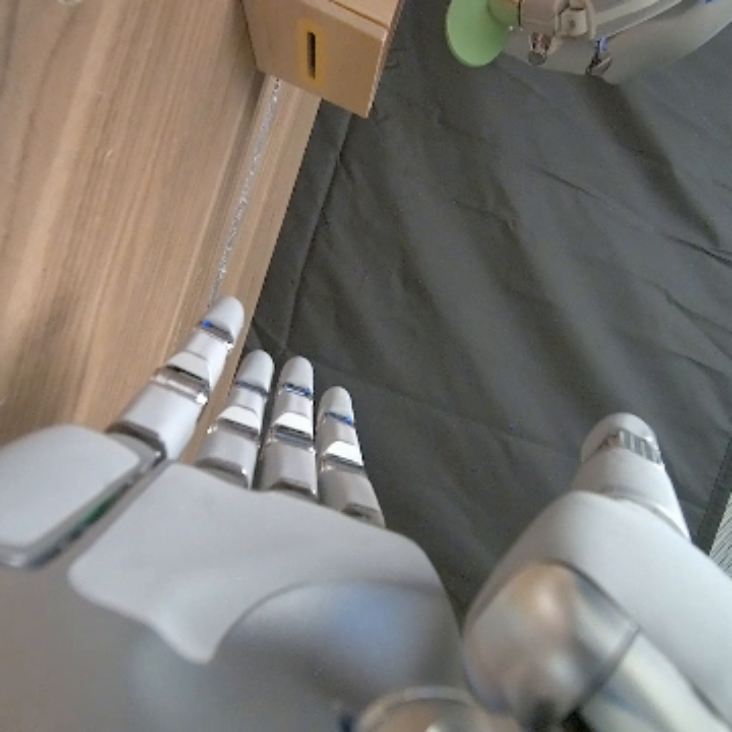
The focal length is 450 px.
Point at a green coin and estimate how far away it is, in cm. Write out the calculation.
Position in the image: (476, 33)
Endpoints: (448, 33), (507, 33)
Size in the image = 507 - 448 = 59 px
Physical size ~ 4.0 cm
Distance from the camera = focal length * physical size / size in the image = 450 * 4.0 / 59 = 30.5 cm
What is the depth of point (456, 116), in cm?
69.0
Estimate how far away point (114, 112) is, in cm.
18.3
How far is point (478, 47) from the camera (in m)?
0.306
